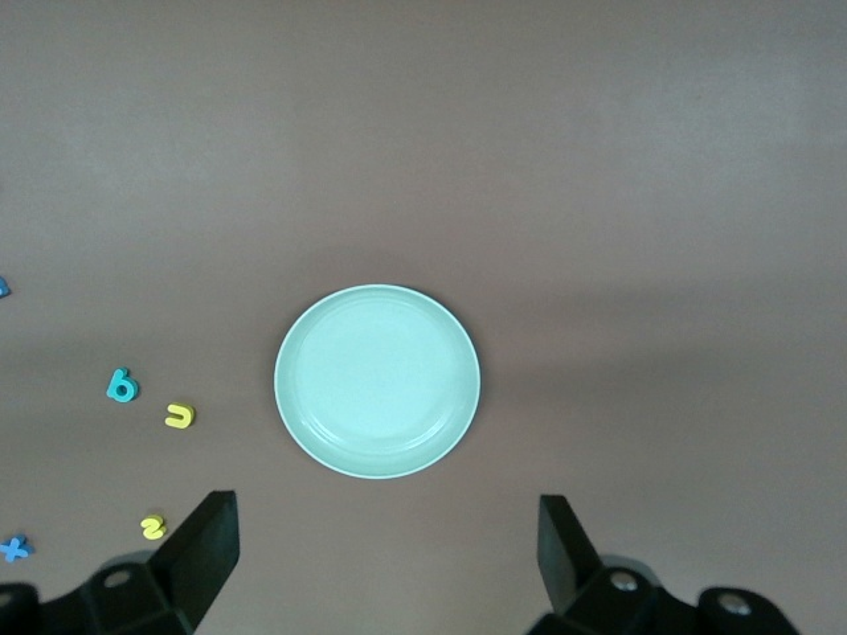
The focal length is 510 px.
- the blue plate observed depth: 516 millimetres.
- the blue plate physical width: 199 millimetres.
